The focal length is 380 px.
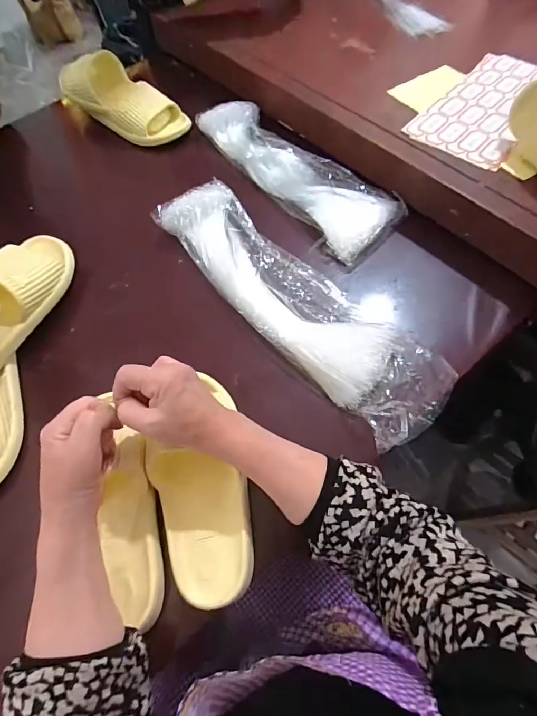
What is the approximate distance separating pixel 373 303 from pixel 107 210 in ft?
1.577

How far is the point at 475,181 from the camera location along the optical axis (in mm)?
535

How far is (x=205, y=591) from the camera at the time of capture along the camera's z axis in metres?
0.371

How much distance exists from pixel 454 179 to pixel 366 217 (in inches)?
5.06

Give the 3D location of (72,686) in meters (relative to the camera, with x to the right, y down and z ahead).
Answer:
(-0.146, 0.244, 0.285)

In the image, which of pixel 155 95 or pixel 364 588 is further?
pixel 155 95

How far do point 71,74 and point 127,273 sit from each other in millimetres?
470

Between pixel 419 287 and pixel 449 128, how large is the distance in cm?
25.7

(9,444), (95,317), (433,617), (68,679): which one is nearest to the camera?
(433,617)

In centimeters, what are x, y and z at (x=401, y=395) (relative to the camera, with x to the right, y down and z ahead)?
(16.0, 4.5, 46.5)

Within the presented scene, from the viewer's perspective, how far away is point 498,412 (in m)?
1.171

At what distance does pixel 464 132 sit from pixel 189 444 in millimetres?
604

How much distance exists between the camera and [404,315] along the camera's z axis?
0.525m

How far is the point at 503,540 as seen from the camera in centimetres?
100.0

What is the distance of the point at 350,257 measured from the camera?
22.25 inches

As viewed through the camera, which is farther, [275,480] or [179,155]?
[179,155]

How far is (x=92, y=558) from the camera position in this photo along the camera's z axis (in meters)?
0.340

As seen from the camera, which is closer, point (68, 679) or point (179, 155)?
point (68, 679)

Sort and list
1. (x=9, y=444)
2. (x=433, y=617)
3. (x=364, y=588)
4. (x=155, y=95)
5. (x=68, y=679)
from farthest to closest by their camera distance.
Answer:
(x=155, y=95), (x=9, y=444), (x=364, y=588), (x=68, y=679), (x=433, y=617)

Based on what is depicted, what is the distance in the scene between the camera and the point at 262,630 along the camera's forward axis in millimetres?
506

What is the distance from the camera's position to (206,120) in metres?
0.726

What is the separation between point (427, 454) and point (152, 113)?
1.168 meters

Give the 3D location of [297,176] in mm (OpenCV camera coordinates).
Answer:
(48, -303, 640)
